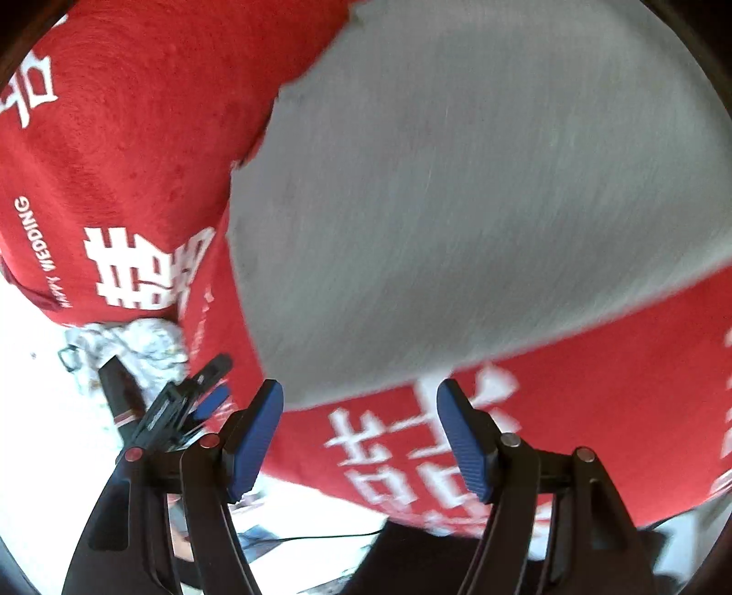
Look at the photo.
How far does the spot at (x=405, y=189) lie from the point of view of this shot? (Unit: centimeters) The spot at (x=405, y=189) sits about 15 centimeters away.
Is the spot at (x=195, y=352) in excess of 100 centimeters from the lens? No.
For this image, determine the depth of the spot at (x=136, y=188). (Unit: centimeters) Somewhere near 26 centimeters.
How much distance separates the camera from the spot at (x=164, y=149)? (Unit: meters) The depth is 0.23 meters.
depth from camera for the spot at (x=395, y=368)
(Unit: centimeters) The camera is 18 centimeters from the spot at (x=395, y=368).
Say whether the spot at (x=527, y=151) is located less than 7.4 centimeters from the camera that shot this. No.
